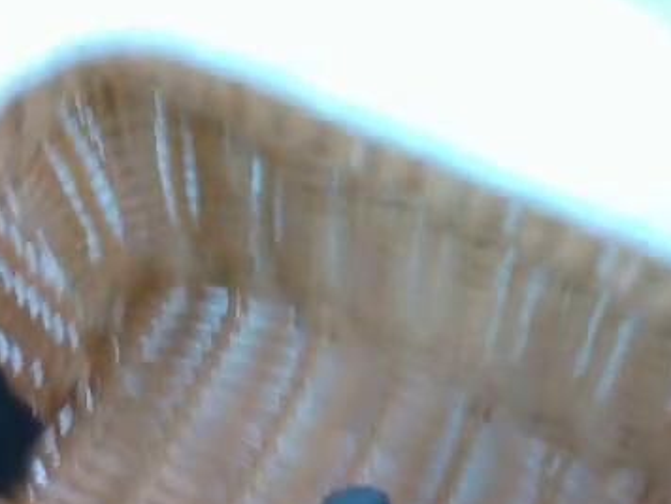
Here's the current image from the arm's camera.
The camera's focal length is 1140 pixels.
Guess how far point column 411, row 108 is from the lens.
57.8 cm
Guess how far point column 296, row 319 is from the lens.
48.4 cm
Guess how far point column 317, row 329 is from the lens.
48.2 cm
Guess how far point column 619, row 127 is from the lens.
58.3 cm
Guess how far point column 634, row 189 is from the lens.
56.5 cm
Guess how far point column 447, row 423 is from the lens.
46.2 cm
